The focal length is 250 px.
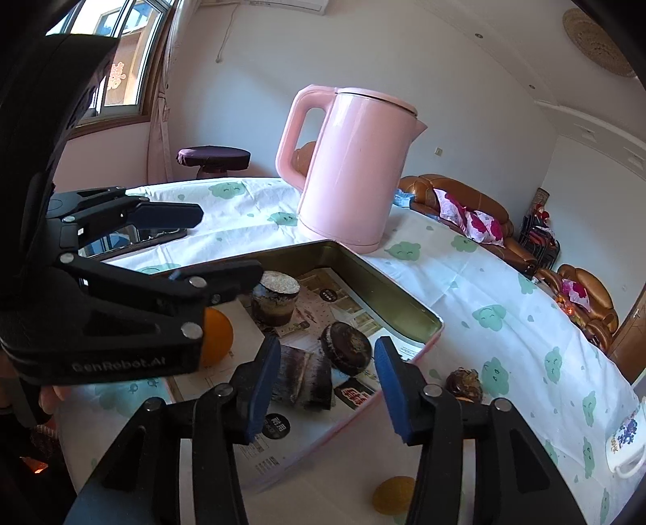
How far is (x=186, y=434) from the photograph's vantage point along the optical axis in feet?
0.20

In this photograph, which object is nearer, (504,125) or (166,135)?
(166,135)

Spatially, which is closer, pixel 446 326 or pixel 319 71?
pixel 446 326

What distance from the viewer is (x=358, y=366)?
0.538 ft

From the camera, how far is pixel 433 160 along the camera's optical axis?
8.011ft

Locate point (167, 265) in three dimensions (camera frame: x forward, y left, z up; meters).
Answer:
(0.223, 0.166, 0.014)

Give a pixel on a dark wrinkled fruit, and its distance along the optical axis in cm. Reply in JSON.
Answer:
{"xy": [464, 384], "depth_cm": 17.0}

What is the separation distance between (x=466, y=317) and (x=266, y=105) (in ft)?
7.70

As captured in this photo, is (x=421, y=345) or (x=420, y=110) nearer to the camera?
(x=421, y=345)

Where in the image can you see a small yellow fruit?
(392, 495)

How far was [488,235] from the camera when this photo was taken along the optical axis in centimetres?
226.5

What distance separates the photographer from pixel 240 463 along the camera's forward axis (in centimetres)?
10.5

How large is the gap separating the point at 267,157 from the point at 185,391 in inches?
93.40

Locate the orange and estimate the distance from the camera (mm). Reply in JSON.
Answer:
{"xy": [218, 337], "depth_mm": 141}

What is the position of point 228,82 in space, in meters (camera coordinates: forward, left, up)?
(1.591, 0.879, 1.774)

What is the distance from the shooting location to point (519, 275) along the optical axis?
323 mm

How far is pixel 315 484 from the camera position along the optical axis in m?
0.11

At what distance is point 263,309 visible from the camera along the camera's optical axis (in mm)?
189

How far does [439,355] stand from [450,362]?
0.01 metres

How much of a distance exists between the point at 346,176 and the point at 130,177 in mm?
2039
